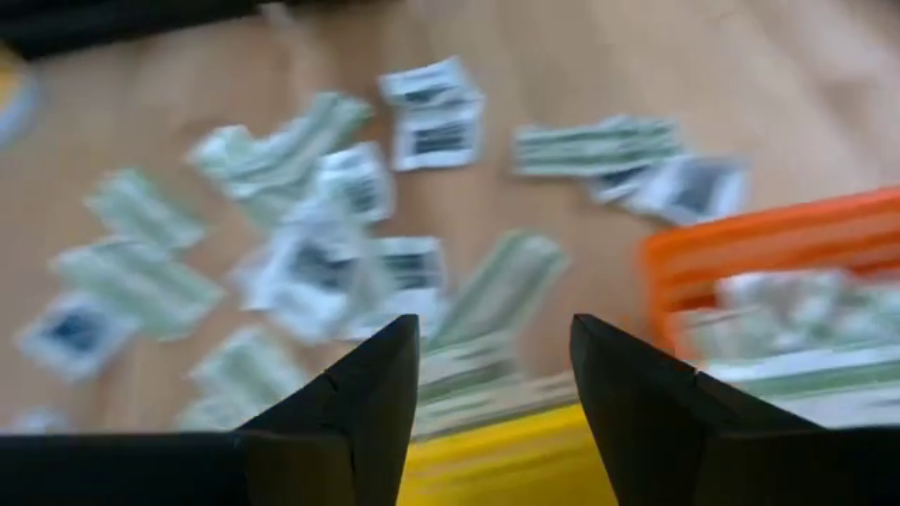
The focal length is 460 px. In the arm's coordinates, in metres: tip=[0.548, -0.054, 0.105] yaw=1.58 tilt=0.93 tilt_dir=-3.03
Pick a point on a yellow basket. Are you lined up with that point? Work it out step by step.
Yellow basket: pixel (447, 475)
Where the gripper would land if it went straight down: (513, 423)
Gap right in the picture ≈ -0.021 m
Gap up in the picture ≈ -0.024 m
Picture right, in the arm's axes = (cos(yaw), sin(yaw)) = (cos(1.58), sin(1.58)) = (-0.009, 1.000)
Picture up, in the arm's axes = (-sin(yaw), cos(yaw)) = (-1.000, -0.009)
Move = gap right * picture right + gap up * picture up = -0.021 * (-0.009, 1.000) + (-0.024) * (-1.000, -0.009) = (0.024, -0.021) m
Goal = tip + move = (0.548, -0.054) + (0.024, -0.021) = (0.572, -0.075) m
Distance to move = sqrt(0.024^2 + (-0.021)^2) = 0.032 m
Lined up (within 0.02 m)? 0.032 >= 0.02, so no
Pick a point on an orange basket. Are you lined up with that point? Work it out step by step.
Orange basket: pixel (836, 232)
Where the gripper would land if it went straight down: (513, 423)
Gap right in the picture ≈ 0.131 m
Gap up in the picture ≈ 0.061 m
Picture right, in the arm's axes = (cos(yaw), sin(yaw)) = (cos(1.58), sin(1.58)) = (-0.009, 1.000)
Picture up, in the arm's axes = (-sin(yaw), cos(yaw)) = (-1.000, -0.009)
Move = gap right * picture right + gap up * picture up = 0.131 * (-0.009, 1.000) + 0.061 * (-1.000, -0.009) = (-0.062, 0.130) m
Goal = tip + move = (0.548, -0.054) + (-0.062, 0.130) = (0.486, 0.076) m
Distance to move = sqrt((-0.062)^2 + 0.130^2) = 0.144 m
Lined up (within 0.02 m)? 0.144 >= 0.02, so no
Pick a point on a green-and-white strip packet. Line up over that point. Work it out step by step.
Green-and-white strip packet: pixel (148, 287)
Where the gripper would land if it went straight down: (513, 423)
Gap right in the picture ≈ -0.195 m
Gap up in the picture ≈ 0.076 m
Picture right, in the arm's axes = (cos(yaw), sin(yaw)) = (cos(1.58), sin(1.58)) = (-0.009, 1.000)
Picture up, in the arm's axes = (-sin(yaw), cos(yaw)) = (-1.000, -0.009)
Move = gap right * picture right + gap up * picture up = -0.195 * (-0.009, 1.000) + 0.076 * (-1.000, -0.009) = (-0.074, -0.196) m
Goal = tip + move = (0.548, -0.054) + (-0.074, -0.196) = (0.474, -0.250) m
Distance to move = sqrt((-0.074)^2 + (-0.196)^2) = 0.210 m
Lined up before moving (within 0.02 m)? 0.210 >= 0.02, so no
